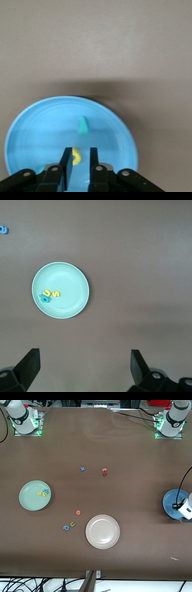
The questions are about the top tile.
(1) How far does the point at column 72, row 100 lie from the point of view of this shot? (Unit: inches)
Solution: 8.6 inches
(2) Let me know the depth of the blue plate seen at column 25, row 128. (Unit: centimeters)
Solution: 23.7 centimeters
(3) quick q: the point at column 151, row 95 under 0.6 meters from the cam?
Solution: yes
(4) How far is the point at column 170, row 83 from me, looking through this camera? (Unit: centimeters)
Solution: 22.7 centimeters
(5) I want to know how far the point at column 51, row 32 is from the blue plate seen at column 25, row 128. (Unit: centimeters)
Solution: 14.9 centimeters
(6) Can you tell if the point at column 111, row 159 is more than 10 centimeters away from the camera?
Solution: yes
